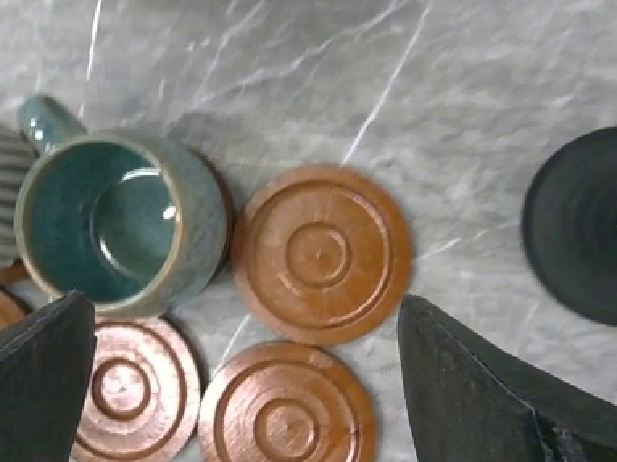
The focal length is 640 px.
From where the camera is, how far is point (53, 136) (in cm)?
33.7

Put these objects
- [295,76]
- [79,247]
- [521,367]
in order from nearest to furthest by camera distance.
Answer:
1. [521,367]
2. [79,247]
3. [295,76]

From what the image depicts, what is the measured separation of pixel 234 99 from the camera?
1.330 ft

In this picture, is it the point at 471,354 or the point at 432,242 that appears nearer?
the point at 471,354

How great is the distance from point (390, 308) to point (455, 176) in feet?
0.291

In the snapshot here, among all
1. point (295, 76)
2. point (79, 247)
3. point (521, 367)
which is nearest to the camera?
point (521, 367)

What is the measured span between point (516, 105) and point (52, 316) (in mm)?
330

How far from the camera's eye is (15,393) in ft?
0.331

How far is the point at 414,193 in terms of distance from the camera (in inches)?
15.41

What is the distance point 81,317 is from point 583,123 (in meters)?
0.333

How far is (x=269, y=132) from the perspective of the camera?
40.2 centimetres

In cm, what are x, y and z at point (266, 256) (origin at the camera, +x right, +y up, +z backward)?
(-2.6, -1.6, -39.3)

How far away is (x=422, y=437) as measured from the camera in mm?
125

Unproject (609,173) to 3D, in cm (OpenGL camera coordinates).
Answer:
(16.7, 3.2, -36.3)

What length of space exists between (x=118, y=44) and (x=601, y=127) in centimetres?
30.5

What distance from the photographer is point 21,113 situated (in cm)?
34.2

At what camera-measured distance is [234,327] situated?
403 millimetres

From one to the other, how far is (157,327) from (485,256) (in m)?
0.207

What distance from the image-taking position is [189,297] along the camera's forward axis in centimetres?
35.4

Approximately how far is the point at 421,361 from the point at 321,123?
0.287 metres

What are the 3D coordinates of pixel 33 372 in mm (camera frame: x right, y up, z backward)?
(-49, -25, -109)

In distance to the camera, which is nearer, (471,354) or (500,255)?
(471,354)
